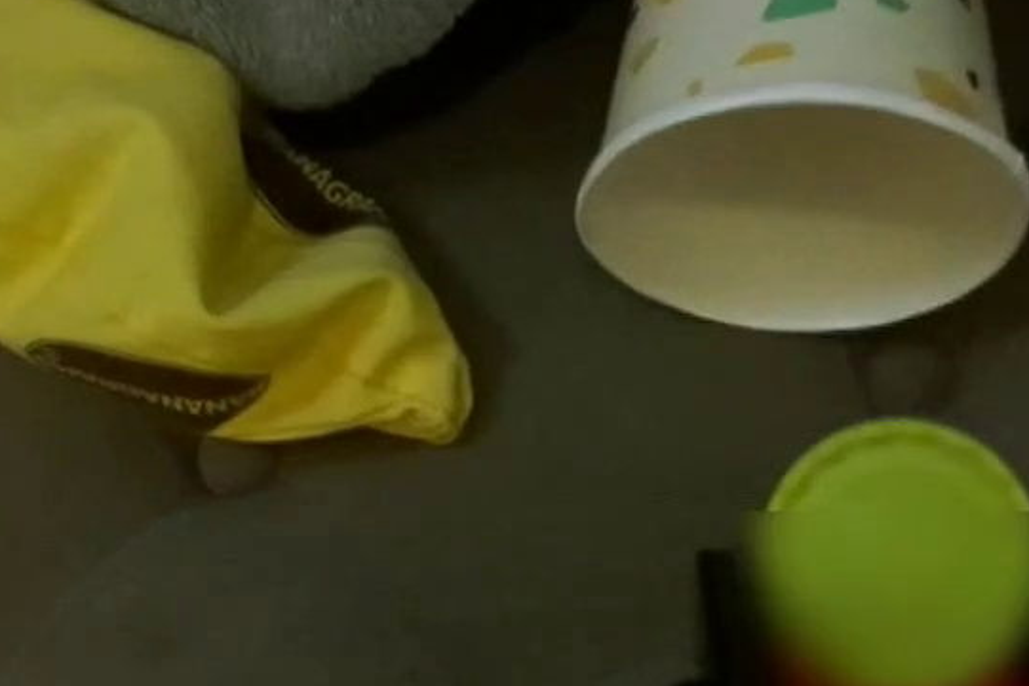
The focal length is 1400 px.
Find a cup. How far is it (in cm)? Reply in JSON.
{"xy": [807, 187], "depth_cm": 30.7}
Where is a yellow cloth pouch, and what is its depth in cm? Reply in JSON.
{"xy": [19, 130], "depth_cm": 27.9}
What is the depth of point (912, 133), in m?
0.285
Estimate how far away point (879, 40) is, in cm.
25.1
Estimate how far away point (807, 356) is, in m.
0.321
